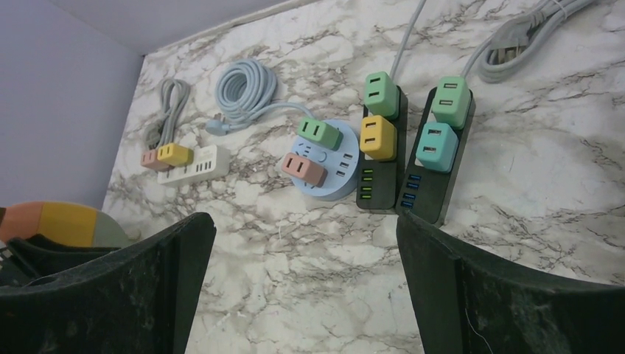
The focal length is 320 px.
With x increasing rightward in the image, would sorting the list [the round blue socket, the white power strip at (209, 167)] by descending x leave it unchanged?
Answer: Yes.
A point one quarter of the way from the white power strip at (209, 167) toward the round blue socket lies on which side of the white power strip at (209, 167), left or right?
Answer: Right.
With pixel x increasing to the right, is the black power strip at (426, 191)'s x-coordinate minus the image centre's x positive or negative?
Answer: Positive.
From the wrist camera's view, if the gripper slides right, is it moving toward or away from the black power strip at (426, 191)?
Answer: Toward.
